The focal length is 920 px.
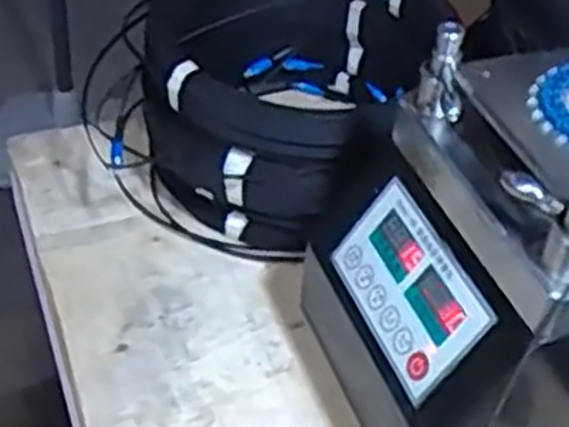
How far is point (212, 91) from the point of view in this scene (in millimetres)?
814

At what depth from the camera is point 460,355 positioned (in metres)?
0.606

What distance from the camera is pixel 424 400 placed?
0.617 metres

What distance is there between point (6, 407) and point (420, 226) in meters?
1.176

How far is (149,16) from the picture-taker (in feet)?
3.156

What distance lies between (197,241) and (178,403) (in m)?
0.188

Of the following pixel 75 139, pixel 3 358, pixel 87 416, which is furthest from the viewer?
pixel 3 358

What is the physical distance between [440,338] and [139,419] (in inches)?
10.29

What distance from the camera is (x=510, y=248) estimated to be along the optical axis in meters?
0.573

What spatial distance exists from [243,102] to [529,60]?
263 mm

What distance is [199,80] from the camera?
816mm

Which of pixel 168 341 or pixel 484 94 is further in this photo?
pixel 168 341

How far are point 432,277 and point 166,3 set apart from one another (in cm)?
47.1

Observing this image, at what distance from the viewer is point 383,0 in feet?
3.218

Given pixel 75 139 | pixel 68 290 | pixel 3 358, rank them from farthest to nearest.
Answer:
1. pixel 3 358
2. pixel 75 139
3. pixel 68 290

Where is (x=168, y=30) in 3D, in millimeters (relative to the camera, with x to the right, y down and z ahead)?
(-123, -194, 986)

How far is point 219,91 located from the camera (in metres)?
0.813

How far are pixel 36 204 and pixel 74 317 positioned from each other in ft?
0.567

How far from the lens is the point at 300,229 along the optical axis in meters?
0.845

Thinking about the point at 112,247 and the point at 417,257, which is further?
the point at 112,247

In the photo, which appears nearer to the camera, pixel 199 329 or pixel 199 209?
pixel 199 329

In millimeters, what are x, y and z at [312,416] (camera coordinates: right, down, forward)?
(23, 166, 754)

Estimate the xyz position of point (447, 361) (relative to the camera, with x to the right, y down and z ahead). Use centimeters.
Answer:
(10.9, 9.8, 61.2)
